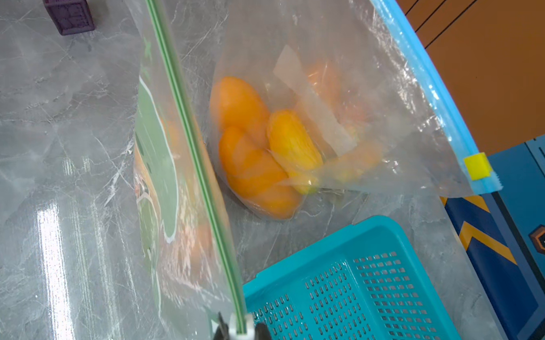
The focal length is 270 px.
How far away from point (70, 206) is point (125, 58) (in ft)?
0.817

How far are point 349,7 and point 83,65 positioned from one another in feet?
1.412

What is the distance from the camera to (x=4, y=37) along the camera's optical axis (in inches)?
15.95

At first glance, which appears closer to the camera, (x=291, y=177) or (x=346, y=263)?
(x=291, y=177)

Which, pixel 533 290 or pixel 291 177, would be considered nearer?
pixel 291 177

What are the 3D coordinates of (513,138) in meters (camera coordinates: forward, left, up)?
(0.442, -0.348, 0.041)

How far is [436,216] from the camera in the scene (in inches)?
20.68

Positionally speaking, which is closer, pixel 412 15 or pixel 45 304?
pixel 45 304

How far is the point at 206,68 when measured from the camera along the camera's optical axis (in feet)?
1.609

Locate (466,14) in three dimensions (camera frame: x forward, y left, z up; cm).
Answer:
(46.0, -29.0, 21.8)

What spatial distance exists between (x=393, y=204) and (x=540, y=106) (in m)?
0.220

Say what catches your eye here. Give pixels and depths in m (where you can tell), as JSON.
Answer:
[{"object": "purple block", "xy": [66, 3], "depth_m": 0.397}, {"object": "green zip", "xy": [186, 127]}]

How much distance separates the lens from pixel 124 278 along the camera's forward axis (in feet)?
1.147

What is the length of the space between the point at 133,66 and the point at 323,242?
1.332 feet

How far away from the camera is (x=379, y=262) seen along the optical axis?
0.399 meters

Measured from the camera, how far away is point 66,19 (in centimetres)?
41.6

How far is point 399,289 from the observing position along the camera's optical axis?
38.4 cm

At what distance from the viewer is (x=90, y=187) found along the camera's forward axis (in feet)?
1.225
